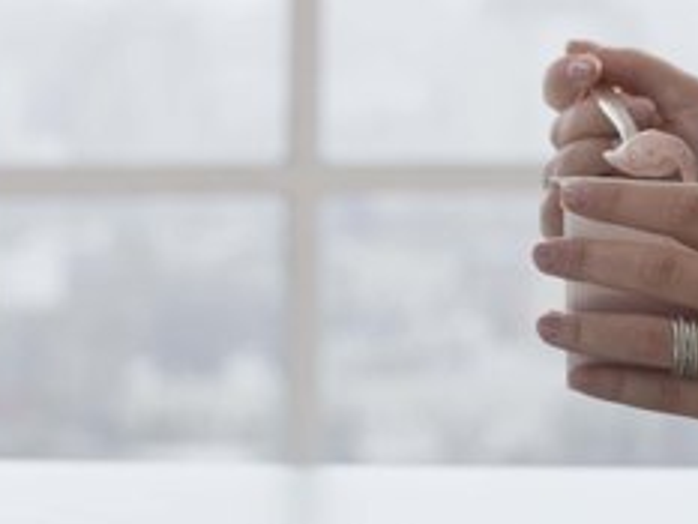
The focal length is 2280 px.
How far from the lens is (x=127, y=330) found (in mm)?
2563

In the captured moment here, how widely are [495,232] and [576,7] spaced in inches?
10.6

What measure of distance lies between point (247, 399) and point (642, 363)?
5.25 ft

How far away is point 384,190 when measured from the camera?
2.52 m

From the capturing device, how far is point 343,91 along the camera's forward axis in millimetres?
2520

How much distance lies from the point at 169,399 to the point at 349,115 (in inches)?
14.6

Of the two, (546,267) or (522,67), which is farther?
(522,67)

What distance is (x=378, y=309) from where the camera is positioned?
8.38 feet

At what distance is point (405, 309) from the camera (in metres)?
2.56

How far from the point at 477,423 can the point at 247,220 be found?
1.16ft

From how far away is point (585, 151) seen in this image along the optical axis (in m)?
1.25

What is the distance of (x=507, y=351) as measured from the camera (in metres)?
2.59

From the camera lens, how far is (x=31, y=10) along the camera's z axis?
2.50 meters

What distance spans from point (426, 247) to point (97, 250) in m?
0.36

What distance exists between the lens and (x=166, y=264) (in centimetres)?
254

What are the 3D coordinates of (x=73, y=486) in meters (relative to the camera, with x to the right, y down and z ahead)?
(-0.18, 0.15, 1.55)

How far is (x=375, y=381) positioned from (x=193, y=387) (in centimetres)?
20

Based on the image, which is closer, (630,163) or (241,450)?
(630,163)

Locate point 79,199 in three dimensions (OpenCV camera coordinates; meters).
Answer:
(-0.29, -0.07, 2.52)

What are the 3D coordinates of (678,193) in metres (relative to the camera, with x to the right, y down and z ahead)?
(0.14, -0.03, 0.97)
